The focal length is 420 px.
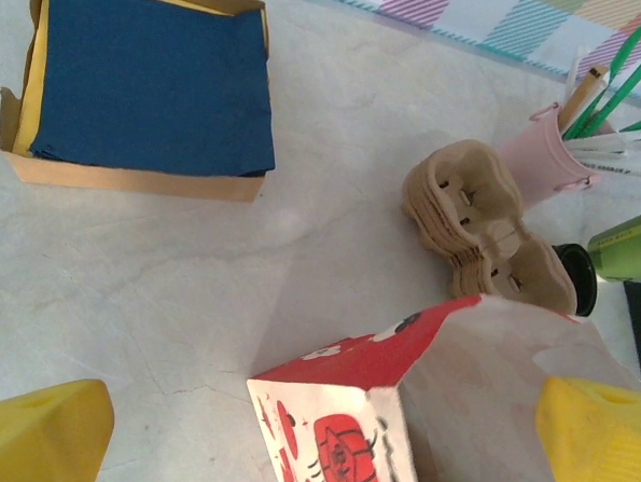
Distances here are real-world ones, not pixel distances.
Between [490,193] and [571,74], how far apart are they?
0.457 feet

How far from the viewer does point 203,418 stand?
0.36m

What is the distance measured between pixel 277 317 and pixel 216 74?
0.809ft

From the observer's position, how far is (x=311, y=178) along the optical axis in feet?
1.53

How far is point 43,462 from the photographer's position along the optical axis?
0.235 feet

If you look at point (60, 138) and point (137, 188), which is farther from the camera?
point (137, 188)

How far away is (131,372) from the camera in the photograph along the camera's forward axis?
13.87 inches

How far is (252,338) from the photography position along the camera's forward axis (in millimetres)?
394

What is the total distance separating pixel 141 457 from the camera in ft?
1.10

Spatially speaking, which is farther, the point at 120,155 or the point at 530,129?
the point at 530,129

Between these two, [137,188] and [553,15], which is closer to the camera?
[137,188]

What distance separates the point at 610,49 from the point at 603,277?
376 mm

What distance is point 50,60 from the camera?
37.2 cm

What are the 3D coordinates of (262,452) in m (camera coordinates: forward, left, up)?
(0.368, 0.051, -0.185)

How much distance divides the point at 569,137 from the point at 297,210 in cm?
34.0

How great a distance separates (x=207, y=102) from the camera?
0.41 meters

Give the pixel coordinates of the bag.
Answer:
(379,412)

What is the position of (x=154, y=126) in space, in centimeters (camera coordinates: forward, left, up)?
(38.3, 15.1, 10.4)
